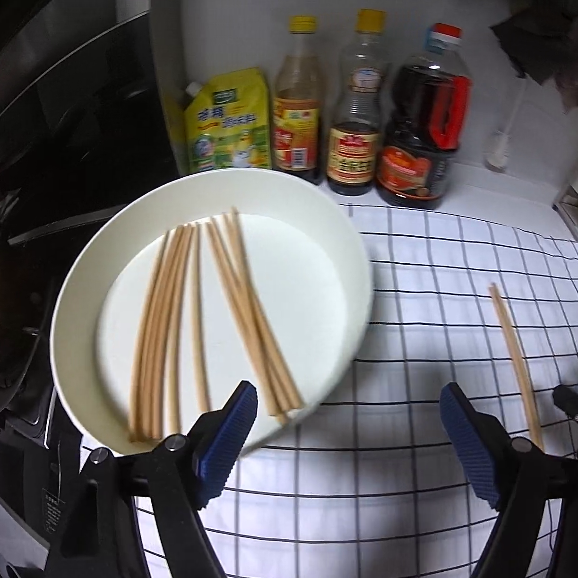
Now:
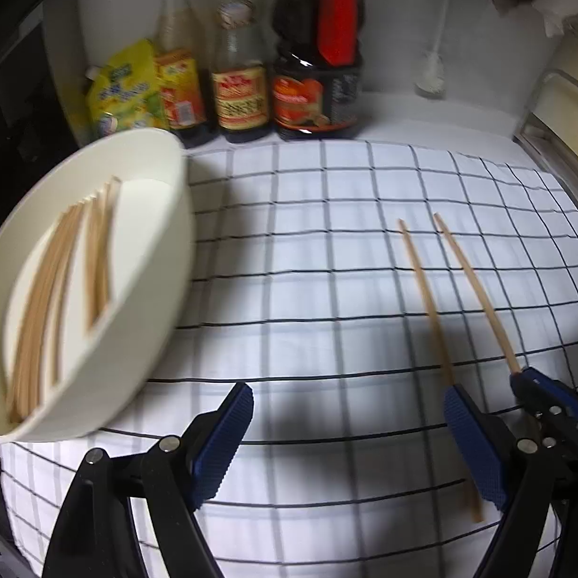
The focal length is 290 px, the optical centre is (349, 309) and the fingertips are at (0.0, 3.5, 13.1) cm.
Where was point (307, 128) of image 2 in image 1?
[406, 194]
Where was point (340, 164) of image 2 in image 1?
[439, 235]
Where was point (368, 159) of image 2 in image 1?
[459, 233]
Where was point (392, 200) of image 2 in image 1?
[477, 269]
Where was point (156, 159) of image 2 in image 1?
[292, 203]
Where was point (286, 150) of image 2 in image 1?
[397, 215]
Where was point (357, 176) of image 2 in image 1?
[451, 247]
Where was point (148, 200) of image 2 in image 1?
[275, 238]
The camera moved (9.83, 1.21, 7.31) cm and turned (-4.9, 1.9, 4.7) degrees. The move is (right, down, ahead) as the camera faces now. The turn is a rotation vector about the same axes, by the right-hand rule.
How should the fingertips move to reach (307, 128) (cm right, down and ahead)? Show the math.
Match in image 1: (406, 194)
Lens distortion: too large to triangulate
Depth by eye: about 26.5 cm
Right of the camera: about -4.4 cm
Down from the camera: about -19.5 cm
Offset = (right, down, depth) - fingertips = (-4.4, -19.5, 26.5) - (0.0, 3.5, 13.1) = (-4.4, -23.0, 13.4) cm
If I closed now, would that point be between the fingertips? no
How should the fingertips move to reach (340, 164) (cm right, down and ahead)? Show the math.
Match in image 1: (439, 235)
Lens distortion: too large to triangulate
Depth by eye: about 25.4 cm
Right of the camera: about -0.9 cm
Down from the camera: about -14.0 cm
Offset = (right, down, depth) - fingertips = (-0.9, -14.0, 25.4) - (0.0, 3.5, 13.1) = (-0.9, -17.5, 12.3) cm
If I closed now, would that point be between the fingertips? no
